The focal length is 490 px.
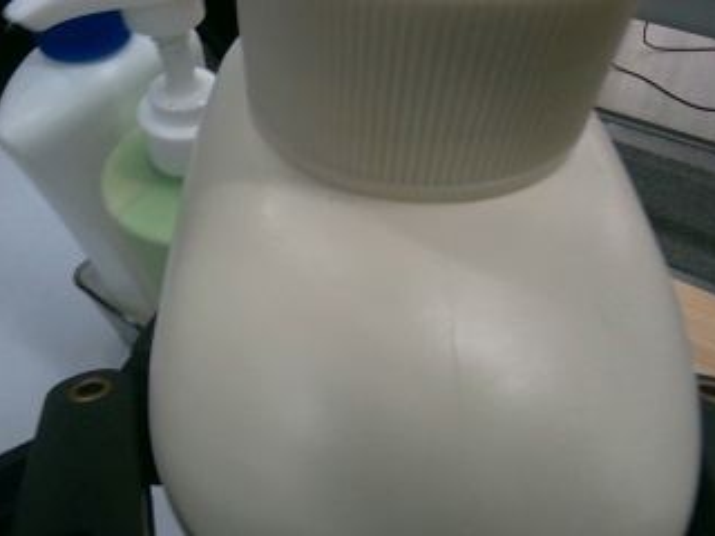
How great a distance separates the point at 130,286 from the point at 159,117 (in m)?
0.138

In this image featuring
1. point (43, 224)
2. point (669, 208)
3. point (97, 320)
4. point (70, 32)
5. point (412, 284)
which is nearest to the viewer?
point (412, 284)

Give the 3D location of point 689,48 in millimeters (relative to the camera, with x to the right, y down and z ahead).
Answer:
(1112, -742, 1707)

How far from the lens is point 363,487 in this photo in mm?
57

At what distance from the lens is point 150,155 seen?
16.6cm

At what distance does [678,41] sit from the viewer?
5.667 feet

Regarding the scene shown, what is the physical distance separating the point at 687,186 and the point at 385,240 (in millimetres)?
1555

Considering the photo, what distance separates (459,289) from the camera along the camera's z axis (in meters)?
0.061

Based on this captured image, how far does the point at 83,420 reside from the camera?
0.069 m

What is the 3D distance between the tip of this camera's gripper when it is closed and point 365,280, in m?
0.051

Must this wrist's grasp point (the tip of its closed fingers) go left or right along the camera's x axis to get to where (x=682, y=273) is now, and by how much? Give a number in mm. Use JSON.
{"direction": "right", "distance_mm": 755}

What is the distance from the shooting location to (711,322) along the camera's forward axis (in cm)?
39.2

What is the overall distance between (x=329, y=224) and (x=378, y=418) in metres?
0.025

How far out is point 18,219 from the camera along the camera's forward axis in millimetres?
398

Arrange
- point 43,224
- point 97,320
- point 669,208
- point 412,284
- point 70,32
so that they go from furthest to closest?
point 669,208
point 43,224
point 97,320
point 70,32
point 412,284

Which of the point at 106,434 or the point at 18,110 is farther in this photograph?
the point at 18,110

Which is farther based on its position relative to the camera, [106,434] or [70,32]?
[70,32]

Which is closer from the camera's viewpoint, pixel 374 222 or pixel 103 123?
pixel 374 222

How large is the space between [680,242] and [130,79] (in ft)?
4.460

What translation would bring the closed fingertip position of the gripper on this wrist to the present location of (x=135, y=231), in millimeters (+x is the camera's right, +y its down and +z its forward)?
(-78, -19, 50)

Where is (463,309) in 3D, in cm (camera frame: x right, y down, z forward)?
(1.3, 0.5, 6.1)

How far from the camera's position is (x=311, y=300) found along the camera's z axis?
2.40 inches

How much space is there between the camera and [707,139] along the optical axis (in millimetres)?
1448

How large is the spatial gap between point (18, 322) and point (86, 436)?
349mm

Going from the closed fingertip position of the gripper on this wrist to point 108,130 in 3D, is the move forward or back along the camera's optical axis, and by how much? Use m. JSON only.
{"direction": "forward", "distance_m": 0.081}

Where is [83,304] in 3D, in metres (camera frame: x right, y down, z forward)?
(-0.208, 0.028, 0.353)

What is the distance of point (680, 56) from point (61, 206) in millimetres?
2025
